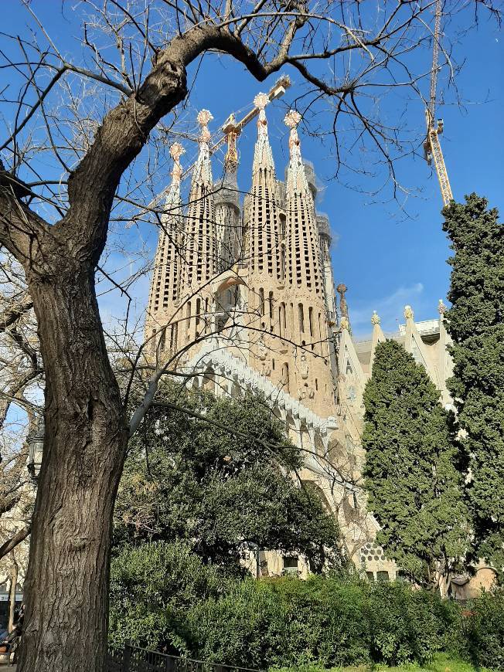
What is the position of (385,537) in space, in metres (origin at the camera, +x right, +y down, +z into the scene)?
(3.15, 4.77, 11.45)

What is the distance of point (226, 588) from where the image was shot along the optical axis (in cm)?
764

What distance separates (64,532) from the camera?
1725 millimetres

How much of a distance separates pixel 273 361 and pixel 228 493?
16.8m

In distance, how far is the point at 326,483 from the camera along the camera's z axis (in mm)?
20953

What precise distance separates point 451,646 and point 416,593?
87 cm

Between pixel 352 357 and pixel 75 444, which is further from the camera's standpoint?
pixel 352 357

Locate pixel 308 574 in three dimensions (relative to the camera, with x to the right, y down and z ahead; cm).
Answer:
(107, 451, 916)

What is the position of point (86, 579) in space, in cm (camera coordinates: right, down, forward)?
(-58, 86, 171)

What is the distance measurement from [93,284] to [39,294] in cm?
23

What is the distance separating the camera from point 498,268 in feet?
38.5

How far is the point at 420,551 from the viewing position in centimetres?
1094

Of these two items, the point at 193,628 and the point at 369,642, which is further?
the point at 369,642

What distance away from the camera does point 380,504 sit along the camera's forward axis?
11836 millimetres

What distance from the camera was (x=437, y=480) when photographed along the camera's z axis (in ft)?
38.0

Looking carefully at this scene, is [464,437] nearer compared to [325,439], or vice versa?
[464,437]

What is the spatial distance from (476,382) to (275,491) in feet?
17.4

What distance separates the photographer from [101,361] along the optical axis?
2.03m

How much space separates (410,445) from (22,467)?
8951 millimetres

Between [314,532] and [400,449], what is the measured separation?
3.04m

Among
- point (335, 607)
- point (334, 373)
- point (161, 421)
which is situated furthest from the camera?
point (334, 373)

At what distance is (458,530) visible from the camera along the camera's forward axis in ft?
35.2

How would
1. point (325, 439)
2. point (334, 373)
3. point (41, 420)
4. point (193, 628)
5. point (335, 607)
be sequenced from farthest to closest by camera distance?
point (334, 373) > point (325, 439) > point (335, 607) > point (193, 628) > point (41, 420)
